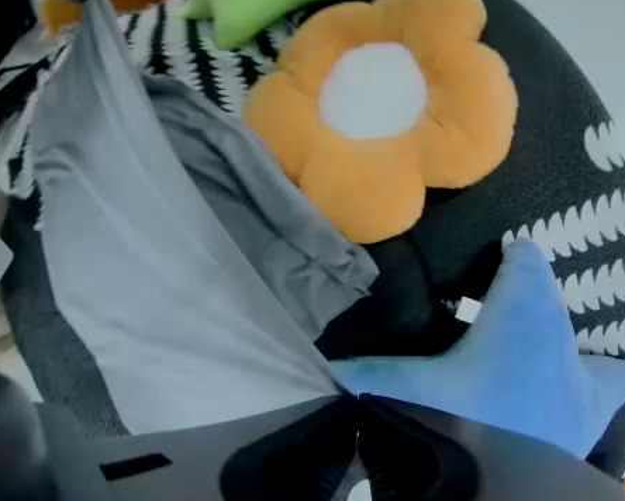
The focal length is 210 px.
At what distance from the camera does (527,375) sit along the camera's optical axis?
92mm

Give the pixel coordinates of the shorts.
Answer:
[137, 256]

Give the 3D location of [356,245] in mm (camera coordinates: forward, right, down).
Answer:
(243, 50, -6)

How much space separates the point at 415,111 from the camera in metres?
0.184

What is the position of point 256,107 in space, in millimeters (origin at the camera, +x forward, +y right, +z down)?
(240, -70, -169)

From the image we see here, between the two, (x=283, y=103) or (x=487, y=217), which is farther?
(x=283, y=103)

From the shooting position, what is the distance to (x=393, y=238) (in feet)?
0.895

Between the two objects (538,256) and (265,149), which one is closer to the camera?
(538,256)

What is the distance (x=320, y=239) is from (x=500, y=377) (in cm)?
20.1

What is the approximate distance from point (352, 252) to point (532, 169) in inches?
8.61

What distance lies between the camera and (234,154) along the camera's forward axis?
21.6 cm

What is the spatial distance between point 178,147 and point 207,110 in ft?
0.179

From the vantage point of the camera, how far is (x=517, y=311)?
116 millimetres

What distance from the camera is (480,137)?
149mm

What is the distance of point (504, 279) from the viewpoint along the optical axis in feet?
0.437

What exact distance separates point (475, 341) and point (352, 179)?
0.610 ft

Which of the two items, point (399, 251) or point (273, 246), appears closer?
point (273, 246)

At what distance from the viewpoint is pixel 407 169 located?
0.637 ft
